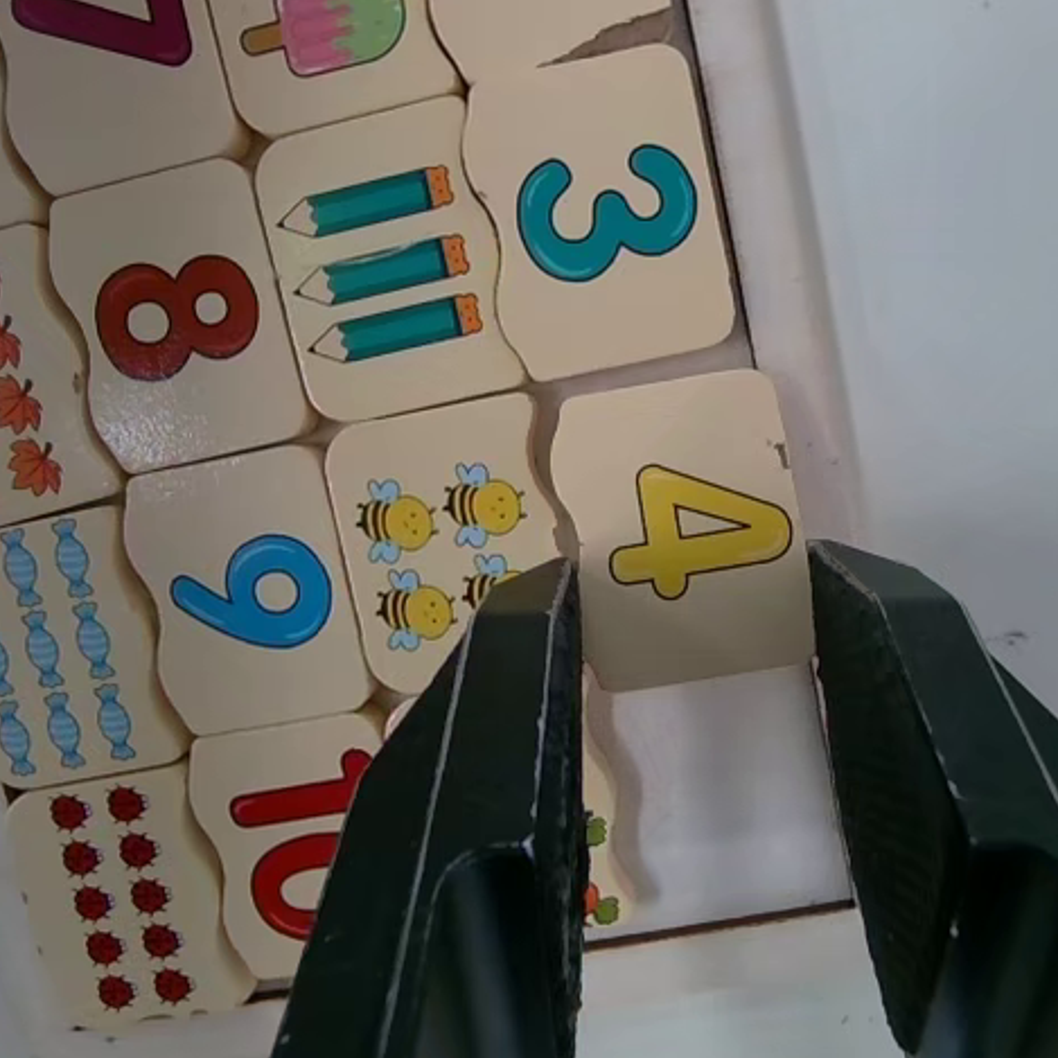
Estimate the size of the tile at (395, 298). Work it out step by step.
True span: about 3.6 cm
Endpoints: (353, 122), (422, 407)
Apparent span = sqrt((422 - 353)^2 + (407 - 122)^2) = 293 px
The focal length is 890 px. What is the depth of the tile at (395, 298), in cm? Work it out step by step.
Depth = focal length * true span / apparent span = 890 * 3.6 / 293 = 10.9 cm
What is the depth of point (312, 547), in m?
0.117
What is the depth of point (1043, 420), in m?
0.109
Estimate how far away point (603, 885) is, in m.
0.122
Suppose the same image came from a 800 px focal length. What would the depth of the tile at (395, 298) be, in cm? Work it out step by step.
Depth = focal length * true span / apparent span = 800 * 3.6 / 293 = 9.8 cm
